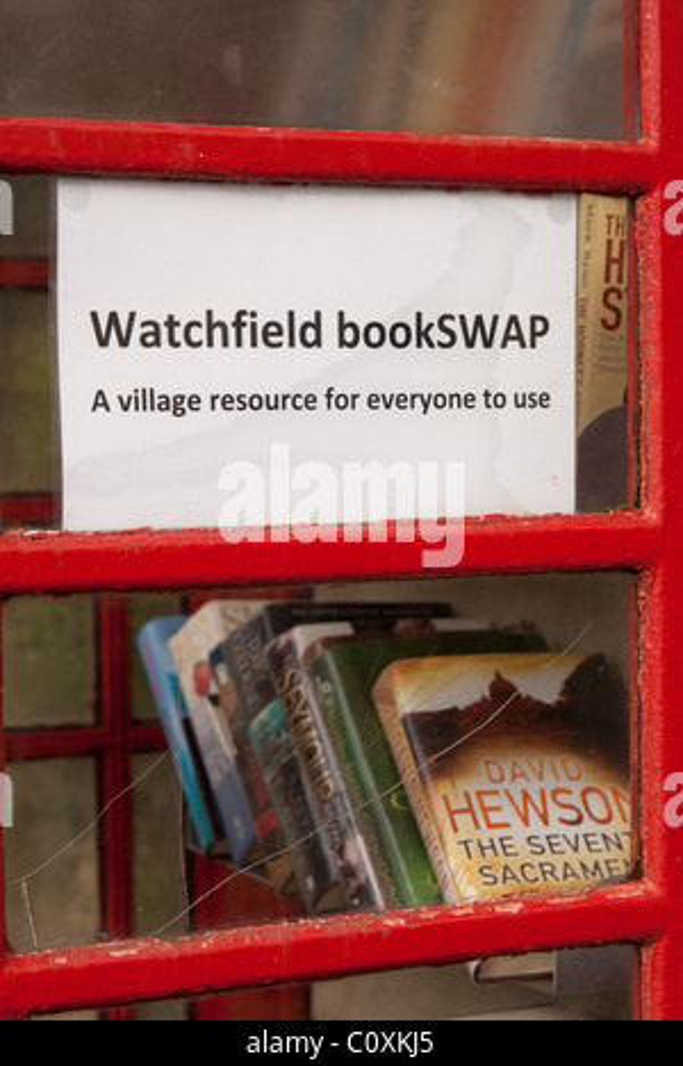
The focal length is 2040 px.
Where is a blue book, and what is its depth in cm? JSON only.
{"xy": [176, 720], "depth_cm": 152.1}
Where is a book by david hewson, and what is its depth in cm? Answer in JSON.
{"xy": [515, 768], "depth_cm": 128.3}
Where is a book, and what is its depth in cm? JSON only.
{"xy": [604, 351], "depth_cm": 123.7}
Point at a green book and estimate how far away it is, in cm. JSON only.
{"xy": [372, 745], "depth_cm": 128.4}
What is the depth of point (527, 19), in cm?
125.6
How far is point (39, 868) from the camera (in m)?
1.19
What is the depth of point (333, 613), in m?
1.39
